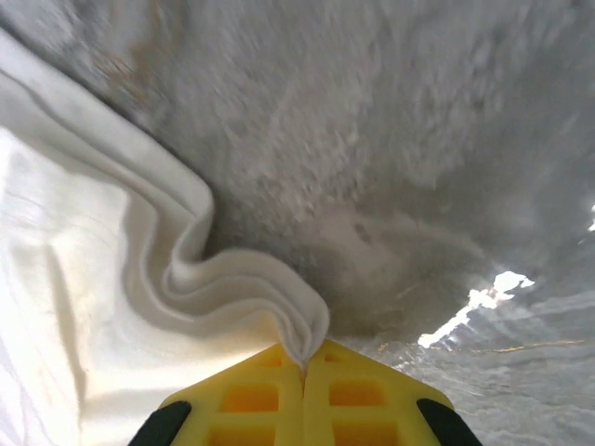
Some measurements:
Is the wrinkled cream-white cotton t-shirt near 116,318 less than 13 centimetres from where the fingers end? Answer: Yep
